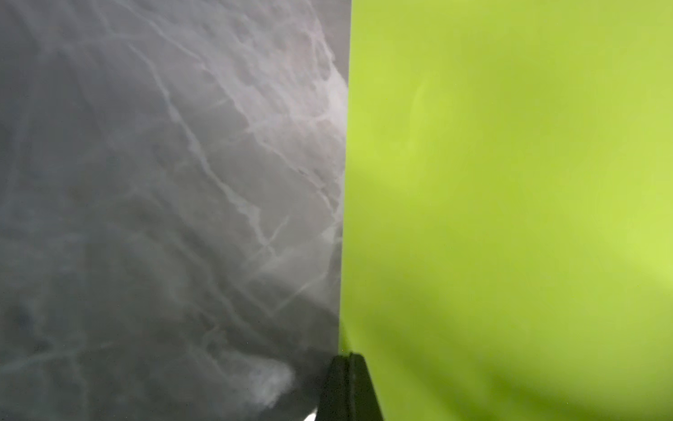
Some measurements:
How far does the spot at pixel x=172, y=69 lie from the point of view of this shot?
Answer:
72 millimeters
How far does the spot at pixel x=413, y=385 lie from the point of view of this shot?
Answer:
99 millimeters
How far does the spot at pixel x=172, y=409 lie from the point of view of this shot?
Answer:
72 millimeters
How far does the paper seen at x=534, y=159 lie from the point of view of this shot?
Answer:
97 millimeters
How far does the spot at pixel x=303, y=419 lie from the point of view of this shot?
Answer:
88 millimeters
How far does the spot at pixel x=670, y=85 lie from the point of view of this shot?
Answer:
87 millimeters
